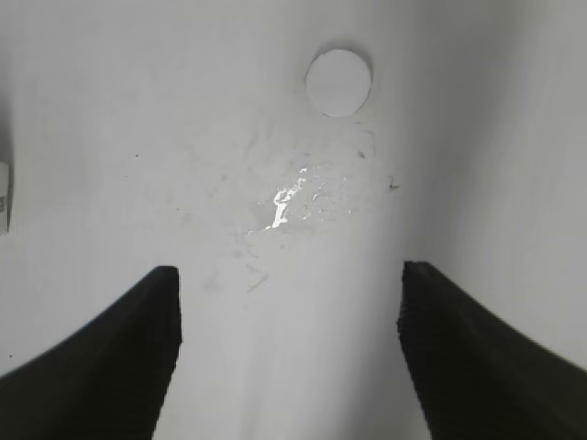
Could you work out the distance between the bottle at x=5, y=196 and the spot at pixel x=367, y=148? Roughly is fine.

The vector from the bottle at x=5, y=196 to the spot at pixel x=367, y=148 has a length of 0.25 m.

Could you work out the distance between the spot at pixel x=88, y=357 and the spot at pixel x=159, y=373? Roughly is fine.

The vector from the spot at pixel x=88, y=357 to the spot at pixel x=159, y=373 has a length of 0.03 m.

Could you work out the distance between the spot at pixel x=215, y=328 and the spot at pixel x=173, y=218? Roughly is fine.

The vector from the spot at pixel x=215, y=328 to the spot at pixel x=173, y=218 has a length of 0.09 m.

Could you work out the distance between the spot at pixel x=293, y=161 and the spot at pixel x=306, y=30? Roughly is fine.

The vector from the spot at pixel x=293, y=161 to the spot at pixel x=306, y=30 has a length of 0.08 m.

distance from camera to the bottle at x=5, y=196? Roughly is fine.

The range from the camera to the bottle at x=5, y=196 is 0.32 m.

